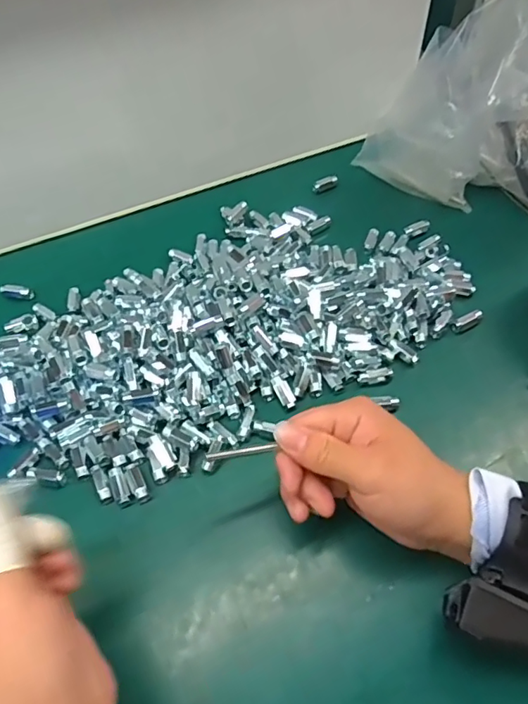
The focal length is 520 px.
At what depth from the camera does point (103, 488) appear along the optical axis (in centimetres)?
37.6

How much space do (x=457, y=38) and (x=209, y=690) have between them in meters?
0.570

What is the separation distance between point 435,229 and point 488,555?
1.053 feet

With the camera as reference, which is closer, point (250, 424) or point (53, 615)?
point (53, 615)

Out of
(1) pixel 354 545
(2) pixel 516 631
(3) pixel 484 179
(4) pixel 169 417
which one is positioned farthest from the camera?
(3) pixel 484 179

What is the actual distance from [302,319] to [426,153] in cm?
22.6

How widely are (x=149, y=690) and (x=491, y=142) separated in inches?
21.92

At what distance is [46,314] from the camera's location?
46.8 cm

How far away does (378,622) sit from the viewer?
33.0cm

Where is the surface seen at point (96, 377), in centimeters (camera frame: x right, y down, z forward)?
(-13.1, 2.0, 41.0)

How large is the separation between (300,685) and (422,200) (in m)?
0.451

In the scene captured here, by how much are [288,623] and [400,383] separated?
201 mm

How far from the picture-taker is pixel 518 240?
516 millimetres

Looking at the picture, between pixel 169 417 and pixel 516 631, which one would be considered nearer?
pixel 516 631

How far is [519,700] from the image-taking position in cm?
30.3

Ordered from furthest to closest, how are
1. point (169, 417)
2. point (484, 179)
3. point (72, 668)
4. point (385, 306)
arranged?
point (484, 179)
point (385, 306)
point (169, 417)
point (72, 668)

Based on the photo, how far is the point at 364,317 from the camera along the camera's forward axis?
0.436 meters

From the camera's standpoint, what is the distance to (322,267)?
0.486 metres

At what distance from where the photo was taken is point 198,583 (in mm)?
351

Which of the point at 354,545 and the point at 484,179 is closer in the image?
the point at 354,545

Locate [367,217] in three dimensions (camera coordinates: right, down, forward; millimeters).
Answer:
(105, -136, 531)

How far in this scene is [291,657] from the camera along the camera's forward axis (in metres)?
0.317

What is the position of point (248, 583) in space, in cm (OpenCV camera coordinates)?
(-1.0, 15.3, 34.6)
